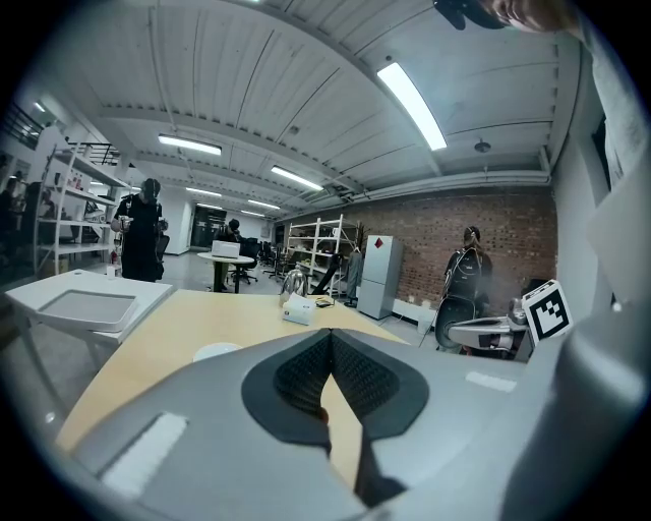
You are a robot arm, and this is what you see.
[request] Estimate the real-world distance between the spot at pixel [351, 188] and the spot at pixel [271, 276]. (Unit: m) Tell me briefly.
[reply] About 3.5 meters.
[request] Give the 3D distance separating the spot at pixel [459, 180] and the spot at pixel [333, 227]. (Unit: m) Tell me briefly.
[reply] About 3.1 meters.
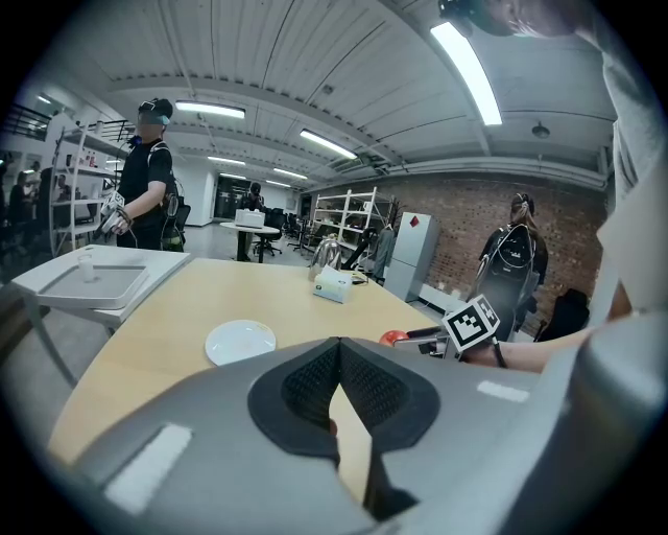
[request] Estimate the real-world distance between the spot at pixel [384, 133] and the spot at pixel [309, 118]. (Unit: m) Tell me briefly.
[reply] About 1.3 meters.
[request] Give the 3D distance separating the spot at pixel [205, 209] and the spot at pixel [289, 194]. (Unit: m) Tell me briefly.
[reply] About 3.4 meters.
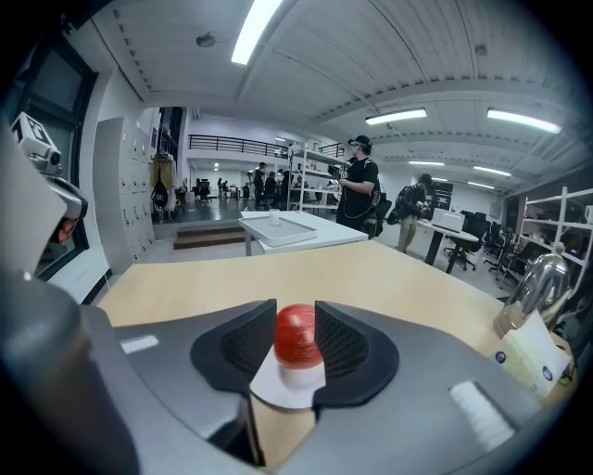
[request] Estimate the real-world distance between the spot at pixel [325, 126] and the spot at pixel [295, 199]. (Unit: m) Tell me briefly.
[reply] About 2.3 meters.
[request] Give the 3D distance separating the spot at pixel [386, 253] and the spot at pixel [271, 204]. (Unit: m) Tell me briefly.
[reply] About 4.2 meters.
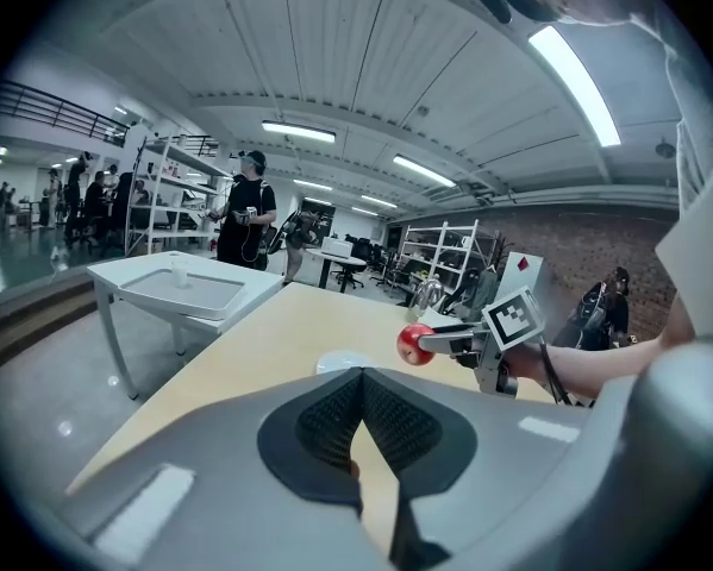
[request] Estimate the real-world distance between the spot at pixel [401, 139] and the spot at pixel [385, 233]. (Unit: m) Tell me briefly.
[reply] About 3.6 meters.
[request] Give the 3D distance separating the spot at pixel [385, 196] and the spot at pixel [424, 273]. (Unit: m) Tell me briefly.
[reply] About 2.6 meters.
